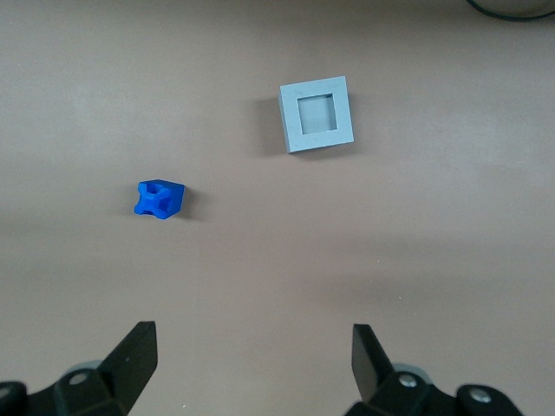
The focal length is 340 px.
Query: For this photo, is point (x=529, y=359) or point (x=150, y=55) closer to the camera? Tell me briefly.
Result: point (x=150, y=55)
Query: Please tell me the depth of point (x=437, y=120) as seen from the camera. I need it in inches. Tell me briefly.
Result: Close to 21.7 inches.
Query: I'd like the distance from the camera to point (x=389, y=184). I need it in inches. Tell me briefly.
Result: Around 22.0 inches.
Query: what depth is point (x=498, y=48) at
I need it in inches. Tell me briefly.
Result: Roughly 21.3 inches from the viewpoint.
Query: Using depth, how far is point (x=498, y=48) from point (x=437, y=120) (inches)? Tell me briefly.
Result: I'd say 5.9 inches.
Query: Distance of point (x=129, y=258) from the lens (inches)? Tell me briefly.
Result: Estimated at 21.6 inches.
Query: Are the camera and point (x=127, y=167) separated by more than 34 inches? Reply YES or NO.
Result: NO
Query: Please estimate how far point (x=127, y=167) lies from point (x=150, y=55). I need it in inches. Tell me briefly.
Result: About 7.0 inches apart.
